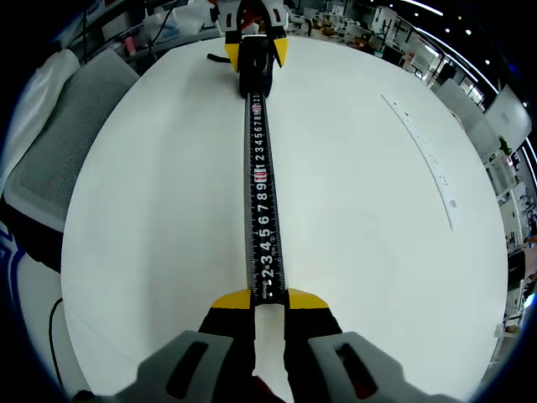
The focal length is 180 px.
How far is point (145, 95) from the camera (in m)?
0.23
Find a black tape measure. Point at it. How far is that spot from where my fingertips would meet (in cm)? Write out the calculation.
Where the fingertips would meet: pixel (277, 288), depth ~ 12.5 cm
Black tape measure: pixel (263, 243), depth ~ 12.4 cm
Ahead = object depth - fingertip depth = 12.4 - 12.5 = -0.1 cm
Right of the fingertips ~ -1.0 cm
Down from the fingertips ~ -3.7 cm
Distance = sqrt(ahead**2 + right**2 + down**2) = sqrt((-0.1)**2 + (-1.0)**2 + (-3.7)**2) = 3.8 cm
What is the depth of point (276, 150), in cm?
18.1
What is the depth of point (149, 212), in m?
0.14
